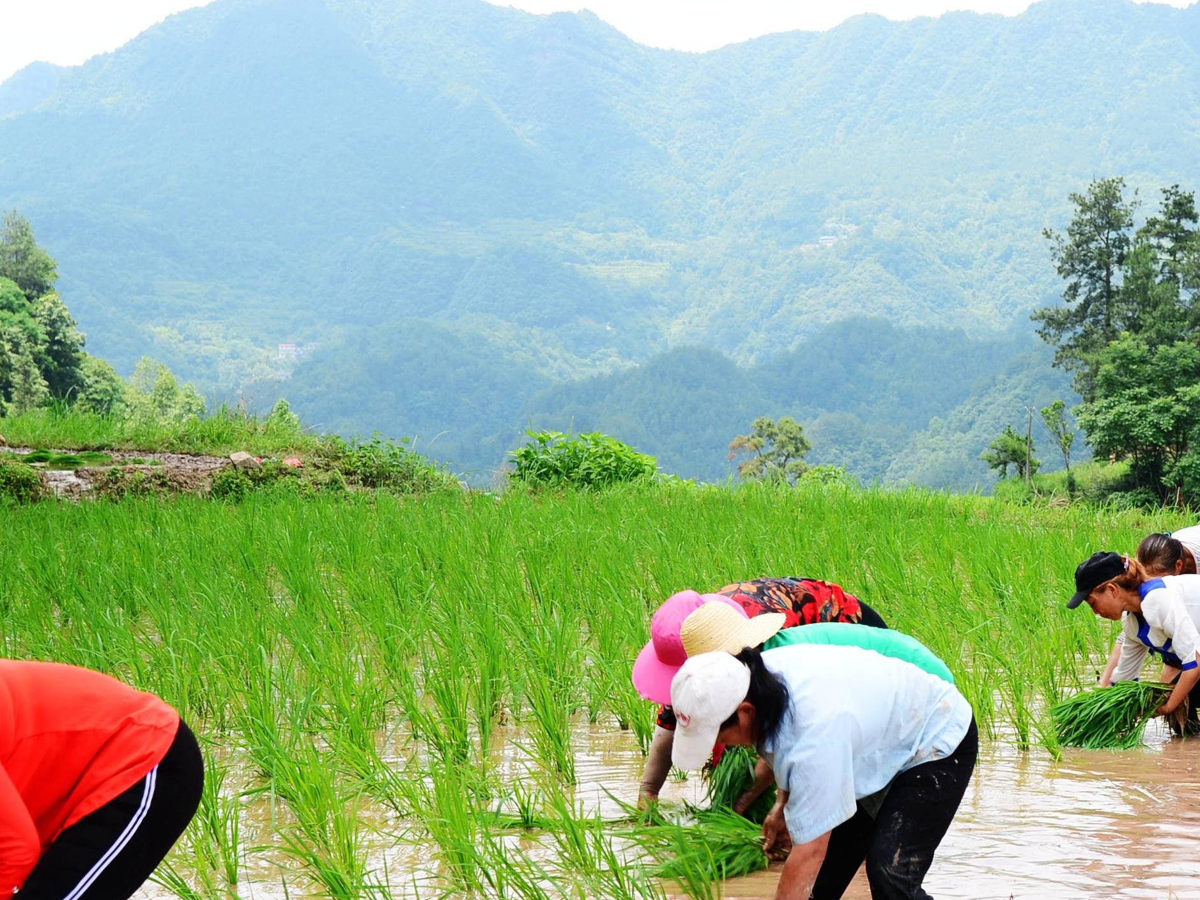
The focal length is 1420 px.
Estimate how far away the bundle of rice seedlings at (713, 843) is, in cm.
431.2
